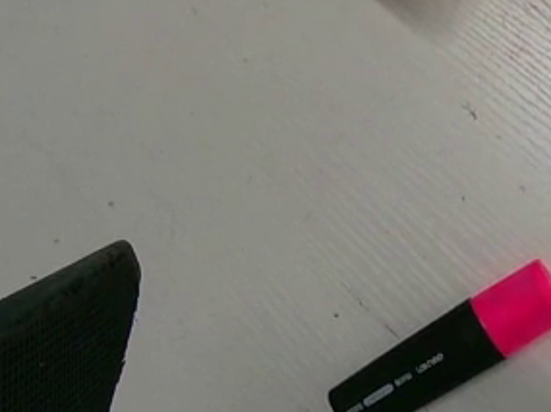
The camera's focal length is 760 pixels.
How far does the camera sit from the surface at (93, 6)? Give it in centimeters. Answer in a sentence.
The surface at (93, 6) lies at roughly 39.3 cm from the camera.
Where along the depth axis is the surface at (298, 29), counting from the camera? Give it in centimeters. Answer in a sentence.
The surface at (298, 29) is at a depth of 34.7 cm.
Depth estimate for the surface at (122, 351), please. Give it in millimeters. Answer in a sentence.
The surface at (122, 351) lies at roughly 149 mm from the camera.
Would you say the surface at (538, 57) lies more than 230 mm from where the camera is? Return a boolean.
true
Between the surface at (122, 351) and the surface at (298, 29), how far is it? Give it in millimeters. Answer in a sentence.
Between the surface at (298, 29) and the surface at (122, 351), the distance is 229 mm.
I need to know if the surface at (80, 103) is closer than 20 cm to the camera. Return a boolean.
false
